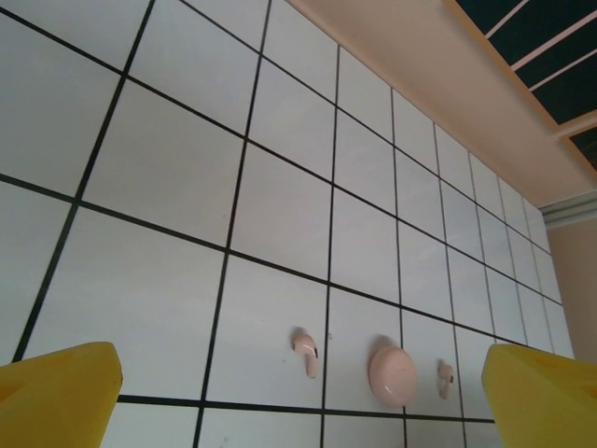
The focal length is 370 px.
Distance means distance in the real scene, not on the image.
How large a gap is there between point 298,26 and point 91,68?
0.798 feet

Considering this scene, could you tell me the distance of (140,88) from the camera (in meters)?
0.259

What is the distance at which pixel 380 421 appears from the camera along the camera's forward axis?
1.019 ft

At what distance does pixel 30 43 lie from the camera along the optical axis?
22.1 cm

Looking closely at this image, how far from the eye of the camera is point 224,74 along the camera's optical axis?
1.027 ft

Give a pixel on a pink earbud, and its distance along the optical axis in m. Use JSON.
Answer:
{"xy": [306, 353], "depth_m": 0.278}

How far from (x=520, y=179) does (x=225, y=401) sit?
2.314ft

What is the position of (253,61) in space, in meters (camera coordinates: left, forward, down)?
(0.040, 0.341, -0.153)

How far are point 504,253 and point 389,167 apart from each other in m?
0.285

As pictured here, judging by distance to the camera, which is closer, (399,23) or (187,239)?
(187,239)

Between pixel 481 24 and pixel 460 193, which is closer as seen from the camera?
pixel 481 24

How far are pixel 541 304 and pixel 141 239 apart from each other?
2.144 feet

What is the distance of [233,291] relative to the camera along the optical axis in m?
0.259

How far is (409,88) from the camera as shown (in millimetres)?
533

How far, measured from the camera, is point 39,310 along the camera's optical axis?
18.6 cm

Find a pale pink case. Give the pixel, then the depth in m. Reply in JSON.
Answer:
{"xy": [392, 375], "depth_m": 0.308}

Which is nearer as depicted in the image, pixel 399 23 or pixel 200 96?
pixel 200 96

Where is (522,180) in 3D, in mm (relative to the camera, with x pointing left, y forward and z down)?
(-440, 712, -88)

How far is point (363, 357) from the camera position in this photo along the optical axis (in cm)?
31.9
